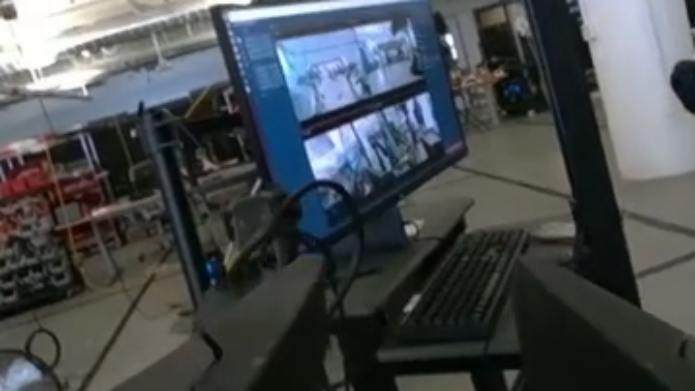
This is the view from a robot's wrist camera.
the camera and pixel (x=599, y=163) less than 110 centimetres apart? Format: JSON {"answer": true}
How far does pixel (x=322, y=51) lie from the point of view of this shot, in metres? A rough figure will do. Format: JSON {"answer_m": 1.10}
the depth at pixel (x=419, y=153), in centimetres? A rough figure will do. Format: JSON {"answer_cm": 132}
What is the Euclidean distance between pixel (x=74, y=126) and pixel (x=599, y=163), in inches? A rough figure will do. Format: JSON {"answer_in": 213}
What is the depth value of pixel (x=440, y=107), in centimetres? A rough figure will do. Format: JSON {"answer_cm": 143}
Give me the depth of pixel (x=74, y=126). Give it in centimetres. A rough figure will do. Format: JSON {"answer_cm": 538}
